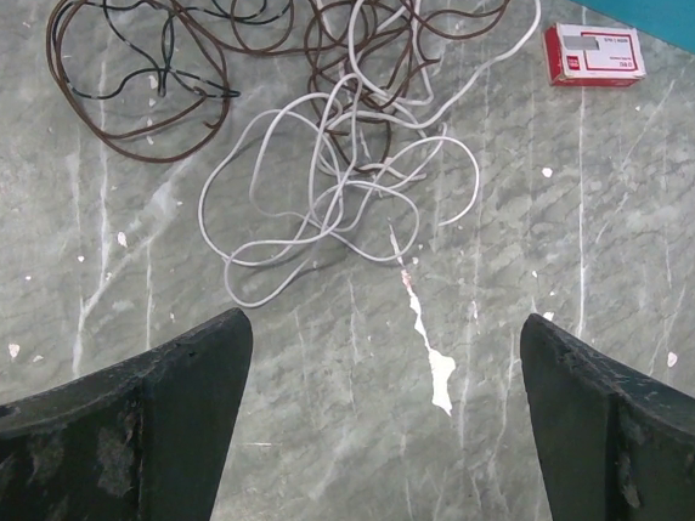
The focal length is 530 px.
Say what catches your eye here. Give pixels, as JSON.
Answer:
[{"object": "cables", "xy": [343, 145]}]

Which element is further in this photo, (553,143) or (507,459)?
(553,143)

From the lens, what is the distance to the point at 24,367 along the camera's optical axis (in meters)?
0.256

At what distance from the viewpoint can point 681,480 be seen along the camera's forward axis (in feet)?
0.191

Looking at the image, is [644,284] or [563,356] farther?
[644,284]

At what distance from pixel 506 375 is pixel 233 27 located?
25.3 cm

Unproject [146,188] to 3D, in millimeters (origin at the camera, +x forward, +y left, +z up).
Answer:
(275, 100, 36)

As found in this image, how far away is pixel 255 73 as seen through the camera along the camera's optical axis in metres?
0.294

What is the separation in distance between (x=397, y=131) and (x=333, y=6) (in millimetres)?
82

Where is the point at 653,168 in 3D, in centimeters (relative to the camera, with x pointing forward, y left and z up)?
(35.5, -22.1, 6.7)

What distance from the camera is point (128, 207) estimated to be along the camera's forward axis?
0.893 ft

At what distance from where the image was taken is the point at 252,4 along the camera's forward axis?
0.297 metres

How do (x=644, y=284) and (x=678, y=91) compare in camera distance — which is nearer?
(x=644, y=284)

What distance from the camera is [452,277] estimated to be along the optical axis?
31.0 centimetres

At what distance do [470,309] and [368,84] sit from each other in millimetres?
144

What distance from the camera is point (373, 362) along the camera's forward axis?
0.294 m

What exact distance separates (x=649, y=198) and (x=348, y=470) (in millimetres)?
275

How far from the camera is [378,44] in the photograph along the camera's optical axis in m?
0.313
